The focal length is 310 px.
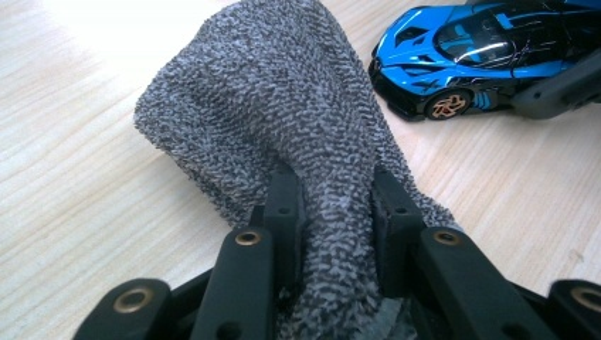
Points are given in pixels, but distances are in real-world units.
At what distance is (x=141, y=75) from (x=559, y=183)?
0.761 ft

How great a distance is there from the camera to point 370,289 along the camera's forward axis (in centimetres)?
7.6

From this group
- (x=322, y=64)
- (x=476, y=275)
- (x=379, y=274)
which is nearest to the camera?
(x=476, y=275)

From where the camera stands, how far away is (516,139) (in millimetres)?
163

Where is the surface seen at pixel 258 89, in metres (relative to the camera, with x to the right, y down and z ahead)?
(-0.013, -0.024, 0.092)

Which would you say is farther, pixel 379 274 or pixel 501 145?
pixel 501 145

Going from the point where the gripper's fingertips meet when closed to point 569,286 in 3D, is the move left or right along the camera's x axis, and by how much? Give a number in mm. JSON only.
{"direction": "right", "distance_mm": 39}

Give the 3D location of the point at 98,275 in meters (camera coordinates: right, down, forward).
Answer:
(-0.083, 0.043, 0.125)

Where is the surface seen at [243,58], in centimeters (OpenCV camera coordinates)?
(-1.8, -3.5, 9.6)

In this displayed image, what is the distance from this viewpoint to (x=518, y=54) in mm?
153

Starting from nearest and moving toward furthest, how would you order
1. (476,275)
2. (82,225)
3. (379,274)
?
1. (476,275)
2. (379,274)
3. (82,225)

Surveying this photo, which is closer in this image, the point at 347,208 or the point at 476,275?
the point at 476,275

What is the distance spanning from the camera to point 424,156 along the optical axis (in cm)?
15.6

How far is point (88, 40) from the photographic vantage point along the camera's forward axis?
0.193 meters

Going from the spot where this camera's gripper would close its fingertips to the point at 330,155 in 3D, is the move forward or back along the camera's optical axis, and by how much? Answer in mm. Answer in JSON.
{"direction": "back", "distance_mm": 26}

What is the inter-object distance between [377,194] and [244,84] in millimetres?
51

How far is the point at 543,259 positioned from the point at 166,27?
0.245 metres

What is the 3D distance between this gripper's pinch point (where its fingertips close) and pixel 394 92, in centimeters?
8.0

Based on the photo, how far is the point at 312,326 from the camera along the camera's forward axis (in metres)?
0.068

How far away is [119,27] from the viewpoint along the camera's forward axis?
7.88 inches

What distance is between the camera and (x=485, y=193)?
0.147 m

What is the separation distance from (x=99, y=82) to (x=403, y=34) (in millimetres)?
176

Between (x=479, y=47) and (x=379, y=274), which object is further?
(x=479, y=47)

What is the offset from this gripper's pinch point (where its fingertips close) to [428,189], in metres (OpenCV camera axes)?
(0.052, 0.002, 0.034)

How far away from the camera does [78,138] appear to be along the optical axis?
157 millimetres

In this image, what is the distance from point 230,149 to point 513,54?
0.150 meters

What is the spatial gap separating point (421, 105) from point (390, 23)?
8.4cm
